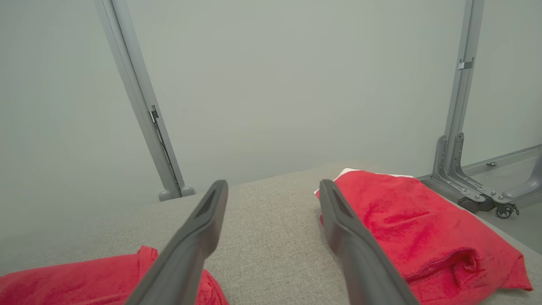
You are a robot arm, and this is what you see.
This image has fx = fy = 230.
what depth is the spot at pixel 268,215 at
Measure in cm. ~31.4 cm
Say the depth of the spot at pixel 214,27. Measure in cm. ~59.6 cm
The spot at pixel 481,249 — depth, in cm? ~18.0 cm
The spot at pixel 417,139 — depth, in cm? ~82.7 cm
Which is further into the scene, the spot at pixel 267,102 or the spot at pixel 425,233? the spot at pixel 267,102
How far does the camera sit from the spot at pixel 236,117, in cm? ~68.0 cm
